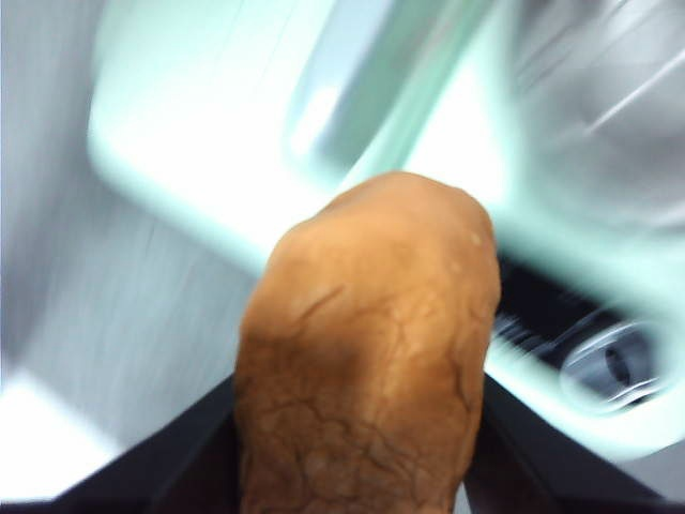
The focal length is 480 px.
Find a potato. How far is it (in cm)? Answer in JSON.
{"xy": [369, 353], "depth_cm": 8.3}
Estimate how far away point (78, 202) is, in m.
0.387
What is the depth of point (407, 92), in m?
0.228
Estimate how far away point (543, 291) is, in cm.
23.6
